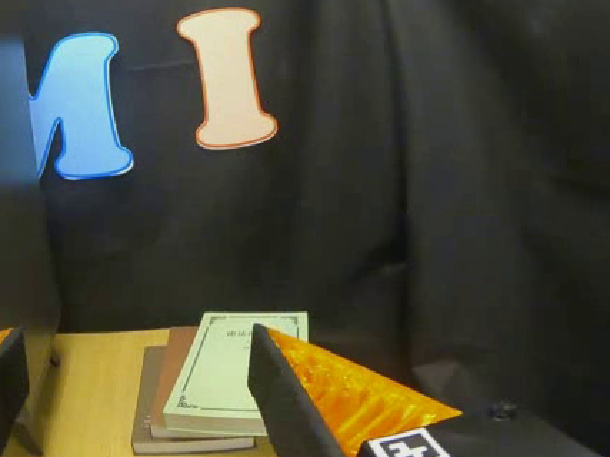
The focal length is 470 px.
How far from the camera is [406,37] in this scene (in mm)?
750

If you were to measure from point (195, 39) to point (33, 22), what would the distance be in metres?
0.300

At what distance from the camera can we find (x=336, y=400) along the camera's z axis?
0.114 meters

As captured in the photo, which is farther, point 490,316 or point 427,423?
point 490,316

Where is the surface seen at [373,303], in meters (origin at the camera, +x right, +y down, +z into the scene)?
(0.145, 0.171, 0.911)

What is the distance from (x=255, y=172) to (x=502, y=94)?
46.4 cm

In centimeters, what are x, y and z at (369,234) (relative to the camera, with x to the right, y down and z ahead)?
(12.4, 1.7, 87.1)

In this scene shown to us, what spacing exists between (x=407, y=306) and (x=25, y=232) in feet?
2.304

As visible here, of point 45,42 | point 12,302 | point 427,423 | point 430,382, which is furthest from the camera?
point 430,382

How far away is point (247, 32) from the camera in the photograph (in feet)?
2.461

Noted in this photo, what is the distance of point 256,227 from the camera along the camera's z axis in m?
0.838

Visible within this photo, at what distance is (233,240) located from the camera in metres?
0.831

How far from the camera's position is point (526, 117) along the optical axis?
0.661m

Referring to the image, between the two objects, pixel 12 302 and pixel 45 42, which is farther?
pixel 45 42

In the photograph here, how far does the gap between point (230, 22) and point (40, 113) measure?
1.297 feet

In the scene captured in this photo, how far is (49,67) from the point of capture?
642mm

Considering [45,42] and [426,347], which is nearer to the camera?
[45,42]

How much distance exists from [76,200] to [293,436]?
72.9 centimetres

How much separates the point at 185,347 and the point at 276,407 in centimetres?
58.4

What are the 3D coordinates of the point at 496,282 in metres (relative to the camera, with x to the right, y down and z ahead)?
(0.348, 0.118, 0.762)

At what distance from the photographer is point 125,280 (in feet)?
2.557

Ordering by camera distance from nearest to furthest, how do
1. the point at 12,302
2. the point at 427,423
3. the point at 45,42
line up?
1. the point at 427,423
2. the point at 12,302
3. the point at 45,42

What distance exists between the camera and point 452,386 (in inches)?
32.32
